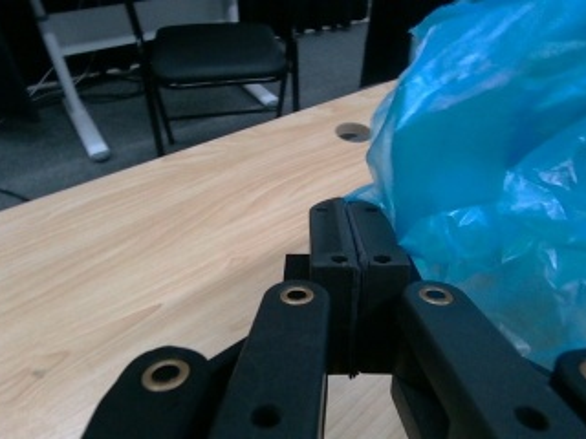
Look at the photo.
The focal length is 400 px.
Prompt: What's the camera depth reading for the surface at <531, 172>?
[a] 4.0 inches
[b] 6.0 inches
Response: [a] 4.0 inches

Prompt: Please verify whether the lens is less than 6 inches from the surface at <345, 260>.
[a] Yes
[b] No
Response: [a] Yes

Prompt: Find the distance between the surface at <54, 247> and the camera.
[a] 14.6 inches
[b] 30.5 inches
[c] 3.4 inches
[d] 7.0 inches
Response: [a] 14.6 inches

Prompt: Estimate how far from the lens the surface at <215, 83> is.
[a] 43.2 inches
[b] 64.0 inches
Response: [a] 43.2 inches

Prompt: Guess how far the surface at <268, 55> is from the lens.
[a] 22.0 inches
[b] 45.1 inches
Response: [b] 45.1 inches

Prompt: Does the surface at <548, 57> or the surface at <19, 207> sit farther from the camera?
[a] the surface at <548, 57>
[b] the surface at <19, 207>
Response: [b] the surface at <19, 207>

